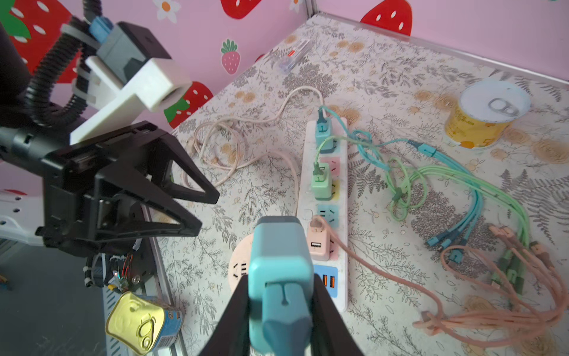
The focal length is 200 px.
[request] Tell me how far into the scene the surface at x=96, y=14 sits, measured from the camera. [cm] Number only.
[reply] 13.8
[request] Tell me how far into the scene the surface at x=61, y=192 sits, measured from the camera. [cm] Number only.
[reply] 13.6
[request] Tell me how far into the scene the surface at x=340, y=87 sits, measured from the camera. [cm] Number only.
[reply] 46.6
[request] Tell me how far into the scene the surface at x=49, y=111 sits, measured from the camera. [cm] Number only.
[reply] 15.0
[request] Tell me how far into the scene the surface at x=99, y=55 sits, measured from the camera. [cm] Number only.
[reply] 13.1
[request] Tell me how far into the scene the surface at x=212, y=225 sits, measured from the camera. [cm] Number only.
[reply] 40.1
